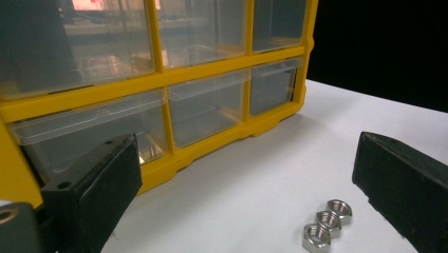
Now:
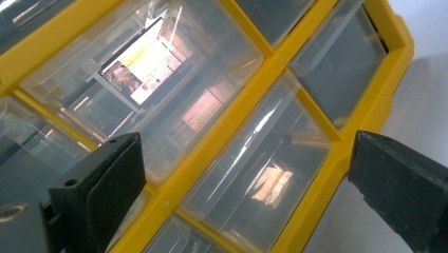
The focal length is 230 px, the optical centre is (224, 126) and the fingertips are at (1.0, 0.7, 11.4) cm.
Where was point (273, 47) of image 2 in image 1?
[251, 53]
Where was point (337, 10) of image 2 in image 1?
[286, 61]
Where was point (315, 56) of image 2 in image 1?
[265, 72]
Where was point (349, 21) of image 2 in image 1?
[286, 70]
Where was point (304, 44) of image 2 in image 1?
[264, 63]
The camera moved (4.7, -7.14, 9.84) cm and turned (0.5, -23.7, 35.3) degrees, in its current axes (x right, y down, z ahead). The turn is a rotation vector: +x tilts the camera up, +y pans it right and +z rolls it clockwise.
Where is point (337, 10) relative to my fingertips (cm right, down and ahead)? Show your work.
Same point in image 1: (286, 61)
Lens distortion: small
With the camera's turn undone = (286, 61) rotated by (-0.5, 23.7, -35.3) degrees = (337, -8)
Disparity in y = -8 - 10 = -18 px
Pixels from centre = -8 - 126 = -134 px
Depth = (focal length * move down - pixels from centre * move ahead) / disparity = (230 * (-7.14) - (-134) * 9.84) / (-18) = (-1642.2 - (-1318.56)) / (-18) = -323.64 / (-18) = 18.0 cm
Right of the camera: about 9.0 cm
Down from the camera: about -9.3 cm
Offset = (right, down, depth) - fingertips = (9.0, -9.3, 18.0) - (1.0, 0.7, 11.4) = (8.0, -10.0, 6.6) cm
Between the fingers? no
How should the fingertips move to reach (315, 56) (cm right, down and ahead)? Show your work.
Same point in image 1: (265, 72)
Lens distortion: small
With the camera's turn undone = (265, 72) rotated by (-0.5, 23.7, -35.3) degrees = (323, 20)
Disparity in y = 20 - 56 = -36 px
Pixels from centre = 20 - 126 = -106 px
Depth = (focal length * move down - pixels from centre * move ahead) / disparity = (230 * (-7.14) - (-106) * 9.84) / (-36) = (-1642.2 - (-1043.04)) / (-36) = -599.16 / (-36) = 16.6 cm
Right of the camera = (x - centre x) * depth / focal length = (315 - 224) * 16.6 / 230 = 6.6 cm
Down from the camera = (y - centre y) * depth / focal length = (56 - 126) * 16.6 / 230 = -5.1 cm
Offset = (right, down, depth) - fingertips = (6.6, -5.1, 16.6) - (1.0, 0.7, 11.4) = (5.6, -5.8, 5.2) cm
Between the fingers? no
